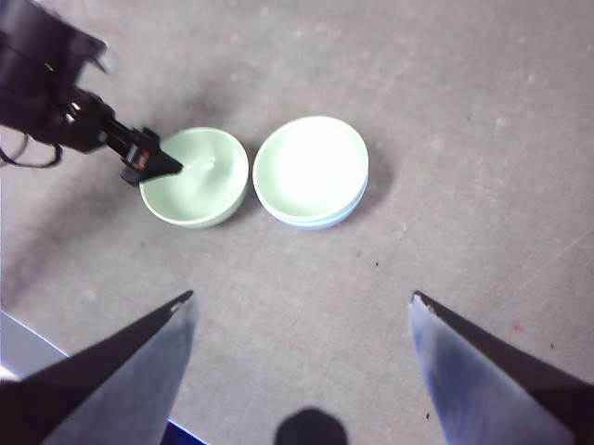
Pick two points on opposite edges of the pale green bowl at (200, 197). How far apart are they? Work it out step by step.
True span ≈ 13.4 cm
Edge pixels: (175, 224), (223, 130)
Span in pixels = √((223 − 175)² + (224 − 130)²) = 106 px
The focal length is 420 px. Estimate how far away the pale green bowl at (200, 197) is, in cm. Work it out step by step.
Depth = focal length × true span / span in pixels = 420 × 13.4 / 106 = 53.1 cm
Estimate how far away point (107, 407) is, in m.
0.080
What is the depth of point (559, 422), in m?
0.068
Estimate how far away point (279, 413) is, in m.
0.435
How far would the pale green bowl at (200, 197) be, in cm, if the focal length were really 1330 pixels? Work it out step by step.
Depth = focal length × true span / span in pixels = 1330 × 13.4 / 106 = 168.1 cm
